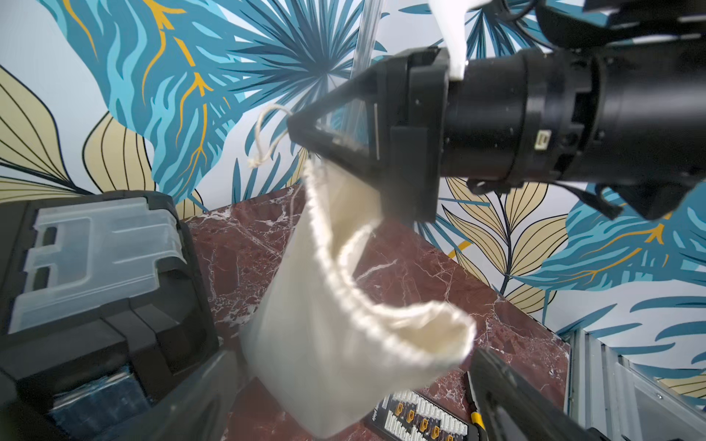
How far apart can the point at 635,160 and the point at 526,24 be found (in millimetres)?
495

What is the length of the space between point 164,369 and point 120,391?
0.096 feet

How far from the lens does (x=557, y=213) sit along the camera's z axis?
1.669 ft

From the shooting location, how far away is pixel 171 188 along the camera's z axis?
1.576ft

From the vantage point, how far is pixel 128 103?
373mm

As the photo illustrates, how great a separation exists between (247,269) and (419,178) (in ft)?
1.393

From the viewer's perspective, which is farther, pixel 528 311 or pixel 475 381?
pixel 528 311

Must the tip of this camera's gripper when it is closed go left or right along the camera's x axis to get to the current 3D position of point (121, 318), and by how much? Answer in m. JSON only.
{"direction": "left", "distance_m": 0.175}

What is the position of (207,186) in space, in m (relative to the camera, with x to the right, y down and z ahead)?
(-0.314, -0.067, 0.535)

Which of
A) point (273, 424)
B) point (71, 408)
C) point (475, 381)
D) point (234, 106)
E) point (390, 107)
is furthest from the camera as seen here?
point (234, 106)

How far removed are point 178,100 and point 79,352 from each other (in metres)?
0.387

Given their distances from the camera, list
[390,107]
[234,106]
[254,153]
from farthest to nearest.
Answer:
[254,153] → [234,106] → [390,107]

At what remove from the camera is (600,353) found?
20.13 inches

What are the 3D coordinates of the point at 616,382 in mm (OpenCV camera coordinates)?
(502, 289, 469)

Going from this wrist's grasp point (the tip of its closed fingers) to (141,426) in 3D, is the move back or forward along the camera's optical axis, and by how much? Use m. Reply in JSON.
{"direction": "back", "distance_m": 0.035}

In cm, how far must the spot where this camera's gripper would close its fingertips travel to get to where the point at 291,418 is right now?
29.7

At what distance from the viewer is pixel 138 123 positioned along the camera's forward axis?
39.3 centimetres

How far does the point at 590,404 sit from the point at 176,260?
2.150 ft

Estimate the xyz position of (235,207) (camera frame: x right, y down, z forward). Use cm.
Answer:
(-27.4, -2.8, 57.7)

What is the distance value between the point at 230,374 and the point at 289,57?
589 mm

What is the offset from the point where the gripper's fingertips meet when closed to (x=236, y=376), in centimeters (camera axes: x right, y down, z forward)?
(-4.6, 0.8, 0.3)

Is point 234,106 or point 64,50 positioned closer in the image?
point 64,50

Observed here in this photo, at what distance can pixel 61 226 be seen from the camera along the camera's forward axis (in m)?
0.228

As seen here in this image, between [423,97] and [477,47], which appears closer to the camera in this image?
[423,97]

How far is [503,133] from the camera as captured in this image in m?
0.113

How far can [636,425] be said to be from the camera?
1.353 feet

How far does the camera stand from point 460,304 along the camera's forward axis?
521mm
